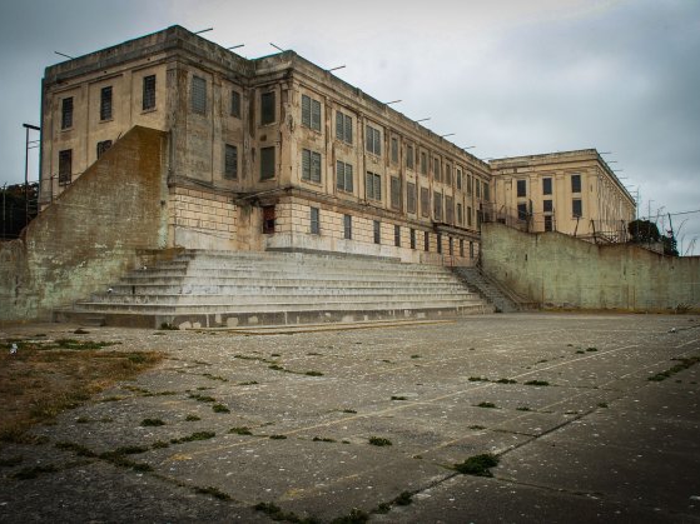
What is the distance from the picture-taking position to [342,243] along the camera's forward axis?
3531 cm

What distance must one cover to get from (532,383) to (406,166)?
37254 mm

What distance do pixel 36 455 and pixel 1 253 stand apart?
15.7m

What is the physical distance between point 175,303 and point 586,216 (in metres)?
53.9

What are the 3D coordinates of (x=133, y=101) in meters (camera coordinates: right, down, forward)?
(-11.08, -8.20, 28.98)

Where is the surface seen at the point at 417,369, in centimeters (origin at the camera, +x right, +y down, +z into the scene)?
(108, 171, 900)

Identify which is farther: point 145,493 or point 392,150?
point 392,150

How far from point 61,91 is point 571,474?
34666 millimetres

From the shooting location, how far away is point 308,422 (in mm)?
5520

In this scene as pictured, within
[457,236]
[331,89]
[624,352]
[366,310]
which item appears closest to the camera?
[624,352]

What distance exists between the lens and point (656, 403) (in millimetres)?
6254

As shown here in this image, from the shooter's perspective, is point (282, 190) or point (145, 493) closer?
point (145, 493)

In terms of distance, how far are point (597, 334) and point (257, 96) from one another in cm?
2428

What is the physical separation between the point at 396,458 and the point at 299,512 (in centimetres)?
119

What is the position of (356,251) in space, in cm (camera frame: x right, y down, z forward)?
(41, -65, 3656)

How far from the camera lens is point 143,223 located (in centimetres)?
2303

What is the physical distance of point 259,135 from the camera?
107 ft

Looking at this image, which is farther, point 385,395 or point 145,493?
point 385,395

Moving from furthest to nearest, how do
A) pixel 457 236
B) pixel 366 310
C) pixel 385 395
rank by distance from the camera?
pixel 457 236
pixel 366 310
pixel 385 395

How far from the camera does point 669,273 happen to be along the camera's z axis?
2867 centimetres

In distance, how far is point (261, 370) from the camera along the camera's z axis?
28.7 ft

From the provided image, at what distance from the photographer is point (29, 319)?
18309mm

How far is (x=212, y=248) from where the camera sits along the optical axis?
2951 centimetres
